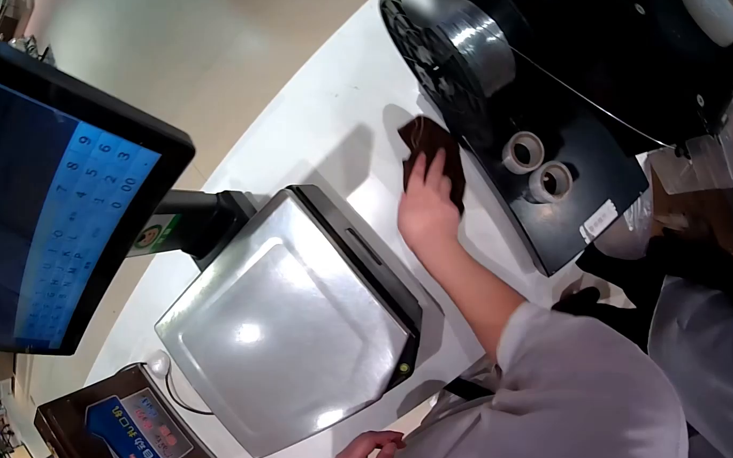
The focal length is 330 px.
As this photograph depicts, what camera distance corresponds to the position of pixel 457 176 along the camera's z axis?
0.507 meters

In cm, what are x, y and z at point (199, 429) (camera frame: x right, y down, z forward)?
(-40.8, 52.7, 65.1)

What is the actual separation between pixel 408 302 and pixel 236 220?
0.304 m

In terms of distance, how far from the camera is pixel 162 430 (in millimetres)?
569

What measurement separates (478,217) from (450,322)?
17.9 cm

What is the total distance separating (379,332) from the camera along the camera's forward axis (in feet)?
1.260

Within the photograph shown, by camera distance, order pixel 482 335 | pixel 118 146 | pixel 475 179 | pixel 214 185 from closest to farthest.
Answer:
pixel 118 146, pixel 482 335, pixel 475 179, pixel 214 185

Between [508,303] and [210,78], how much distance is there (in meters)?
1.967

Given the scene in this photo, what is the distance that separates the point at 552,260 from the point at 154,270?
822 millimetres

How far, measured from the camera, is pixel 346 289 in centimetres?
39.7

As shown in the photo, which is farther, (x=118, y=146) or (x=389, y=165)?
(x=389, y=165)

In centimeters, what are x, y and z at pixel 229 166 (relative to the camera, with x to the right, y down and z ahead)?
(-26.0, -11.8, 58.0)

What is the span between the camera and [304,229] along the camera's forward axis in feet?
1.323

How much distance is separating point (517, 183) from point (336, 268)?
284 mm

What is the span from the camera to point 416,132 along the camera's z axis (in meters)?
0.513

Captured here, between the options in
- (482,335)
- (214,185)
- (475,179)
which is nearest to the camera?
(482,335)

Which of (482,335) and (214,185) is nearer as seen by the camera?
(482,335)

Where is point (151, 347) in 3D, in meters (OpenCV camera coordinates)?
(-0.533, 0.315, 0.668)

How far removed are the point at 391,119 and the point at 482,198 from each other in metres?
0.199

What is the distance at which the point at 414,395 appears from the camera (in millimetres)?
541

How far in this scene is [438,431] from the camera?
39.0cm

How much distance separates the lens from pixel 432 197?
469 mm
